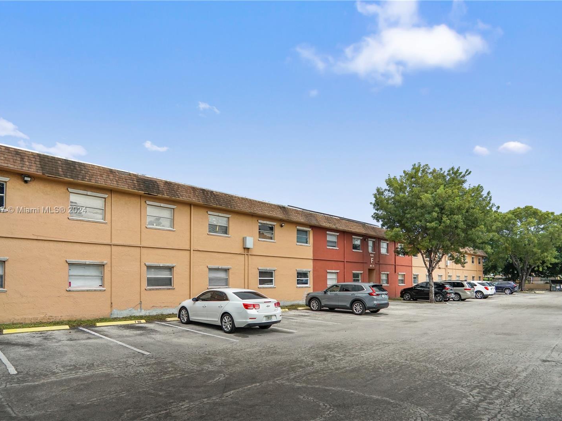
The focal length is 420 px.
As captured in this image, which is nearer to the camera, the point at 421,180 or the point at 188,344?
the point at 188,344

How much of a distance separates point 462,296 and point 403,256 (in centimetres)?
600

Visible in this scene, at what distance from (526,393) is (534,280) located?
8558cm

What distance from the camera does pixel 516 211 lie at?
2200 inches

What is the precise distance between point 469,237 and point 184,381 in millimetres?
28020

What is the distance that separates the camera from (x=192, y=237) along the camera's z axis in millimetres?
19815

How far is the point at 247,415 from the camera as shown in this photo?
5620 mm

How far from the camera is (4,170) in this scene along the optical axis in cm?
1397

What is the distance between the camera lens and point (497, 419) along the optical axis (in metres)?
5.59

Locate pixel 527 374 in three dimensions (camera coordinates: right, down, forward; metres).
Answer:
(4.71, 3.13, 8.12)

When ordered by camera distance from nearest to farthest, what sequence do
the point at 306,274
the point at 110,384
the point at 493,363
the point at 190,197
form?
the point at 110,384 → the point at 493,363 → the point at 190,197 → the point at 306,274

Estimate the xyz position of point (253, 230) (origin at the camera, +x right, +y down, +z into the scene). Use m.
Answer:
(-1.52, 1.11, 23.48)

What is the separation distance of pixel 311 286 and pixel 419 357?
17.9 m

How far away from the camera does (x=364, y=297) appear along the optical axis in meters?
20.3

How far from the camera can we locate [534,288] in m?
66.9

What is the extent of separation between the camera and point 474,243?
102 feet

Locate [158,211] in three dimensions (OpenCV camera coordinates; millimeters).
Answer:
(-5476, 66, 18833)

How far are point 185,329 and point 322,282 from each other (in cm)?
1586

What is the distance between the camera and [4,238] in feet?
45.7

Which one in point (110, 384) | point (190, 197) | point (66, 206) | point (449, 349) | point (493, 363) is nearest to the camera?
point (110, 384)

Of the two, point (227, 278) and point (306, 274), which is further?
point (306, 274)

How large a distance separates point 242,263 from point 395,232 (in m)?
14.4

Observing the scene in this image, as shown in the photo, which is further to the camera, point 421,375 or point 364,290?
point 364,290
